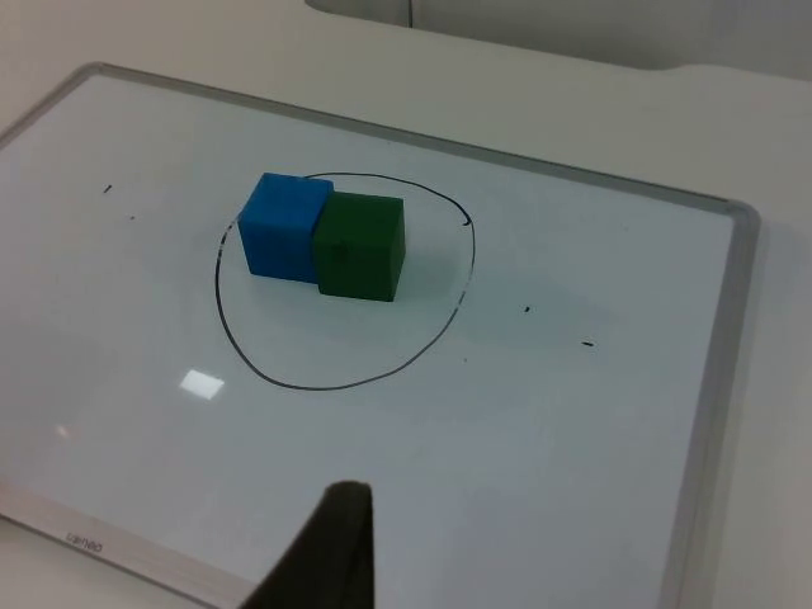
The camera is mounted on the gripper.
The green cube at <359, 237> less wide than 5.4 inches? (yes/no)
yes

Can you measure the blue cube at <277, 221> to the green cube at <359, 237>? Give it in inches. Number only.
2.2

Give me the range from the camera to the green cube at <359, 237>. Give it in inches. Number only.
18.6

